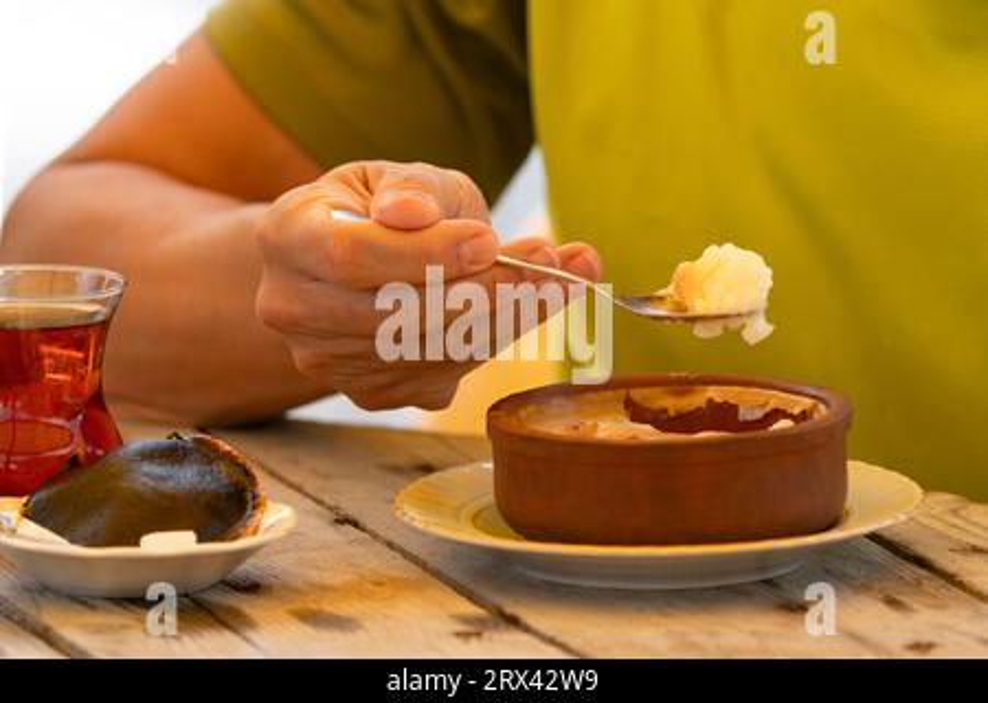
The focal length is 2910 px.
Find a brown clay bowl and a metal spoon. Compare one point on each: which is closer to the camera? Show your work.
Brown clay bowl: at (668, 471), depth: about 84.9 cm
Metal spoon: at (629, 304), depth: about 94.5 cm
Compare the depths: 84.9 < 94.5
Closer: brown clay bowl
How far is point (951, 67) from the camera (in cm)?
109.7
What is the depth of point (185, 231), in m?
1.212
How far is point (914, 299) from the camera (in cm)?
112.6
